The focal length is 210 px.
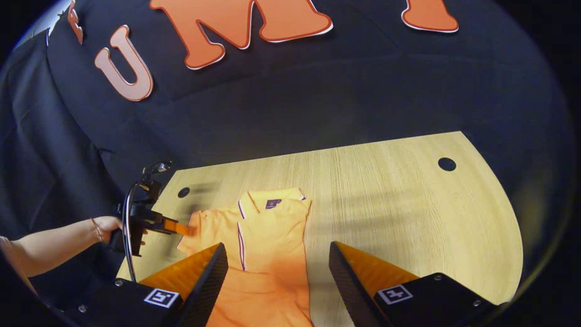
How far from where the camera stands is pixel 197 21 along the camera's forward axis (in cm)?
30.7

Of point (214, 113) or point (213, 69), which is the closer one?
point (213, 69)

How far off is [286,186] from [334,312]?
1.254 ft

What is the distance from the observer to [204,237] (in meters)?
0.455

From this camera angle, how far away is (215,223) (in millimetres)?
488

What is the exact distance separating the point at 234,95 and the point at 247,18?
0.237 m

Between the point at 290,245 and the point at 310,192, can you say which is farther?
the point at 310,192

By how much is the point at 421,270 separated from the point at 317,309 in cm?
19.9

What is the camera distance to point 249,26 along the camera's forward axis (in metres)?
0.325

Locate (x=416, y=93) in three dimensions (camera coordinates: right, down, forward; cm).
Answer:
(32.3, -19.9, 40.7)

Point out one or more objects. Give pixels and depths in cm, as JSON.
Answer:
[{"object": "wooden table", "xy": [409, 209], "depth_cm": 37.2}, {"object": "orange shirt", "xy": [262, 284], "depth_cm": 32.2}]

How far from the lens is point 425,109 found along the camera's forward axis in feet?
1.452

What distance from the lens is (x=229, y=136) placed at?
2.014 feet

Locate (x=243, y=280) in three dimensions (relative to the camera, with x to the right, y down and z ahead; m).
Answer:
(-0.089, 0.269, 0.336)

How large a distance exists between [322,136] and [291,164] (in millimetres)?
136

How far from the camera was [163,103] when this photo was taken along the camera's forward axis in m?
0.510

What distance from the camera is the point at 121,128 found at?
21.80 inches

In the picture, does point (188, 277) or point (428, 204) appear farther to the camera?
point (428, 204)
